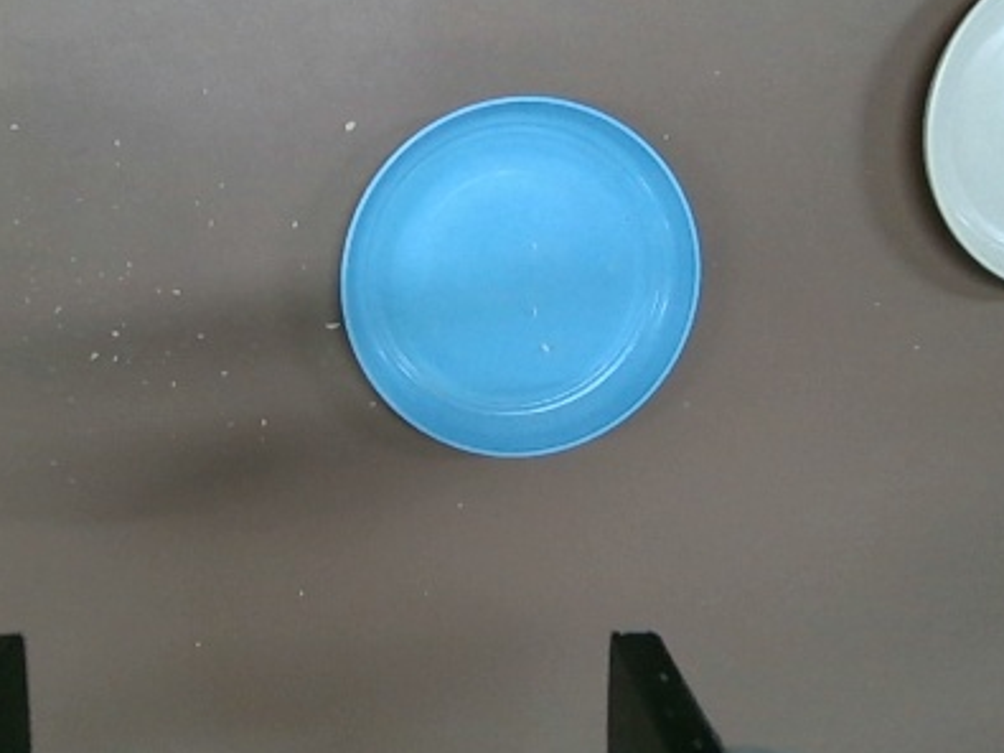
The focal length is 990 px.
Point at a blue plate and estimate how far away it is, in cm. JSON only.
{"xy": [519, 258], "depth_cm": 55.1}
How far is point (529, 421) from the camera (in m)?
0.563
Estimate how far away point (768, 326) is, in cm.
57.7
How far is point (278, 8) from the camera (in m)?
0.522
